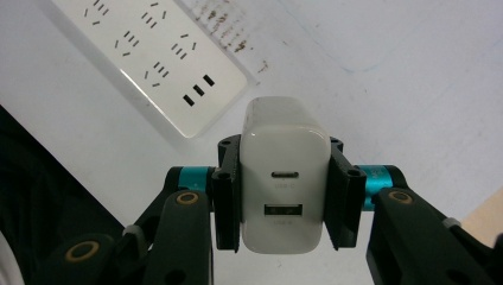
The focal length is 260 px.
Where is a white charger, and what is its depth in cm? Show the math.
Position in the image: (285, 140)
Opposite edges: (242, 175), (326, 175)
Apparent size = 326 - 242 = 84 px
True size ~ 2.9 cm
Depth = focal length * true size / apparent size = 260 * 2.9 / 84 = 9.0 cm
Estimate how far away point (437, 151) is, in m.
0.283
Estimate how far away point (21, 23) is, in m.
0.279
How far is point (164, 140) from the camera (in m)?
0.290
